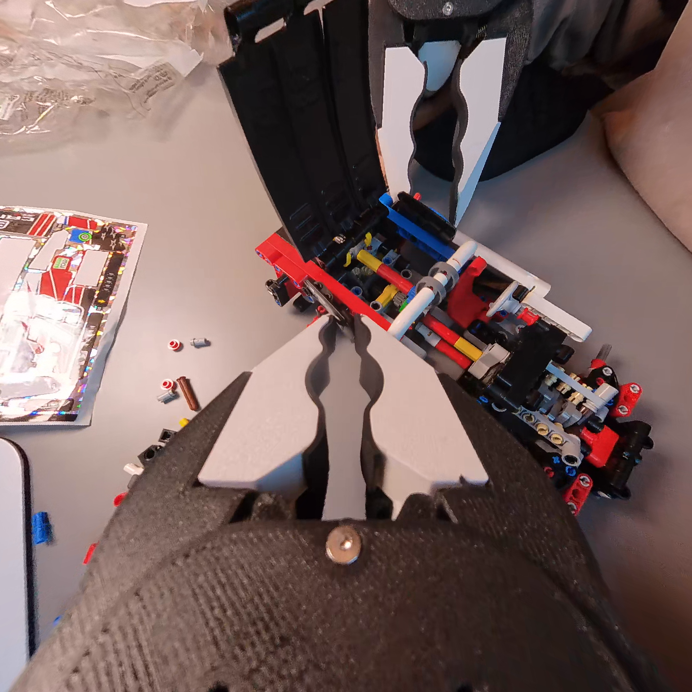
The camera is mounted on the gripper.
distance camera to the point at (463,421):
3.1 inches
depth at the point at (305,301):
8.3 inches
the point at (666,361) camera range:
8.0 inches
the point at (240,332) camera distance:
8.2 inches
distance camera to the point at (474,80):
6.9 inches
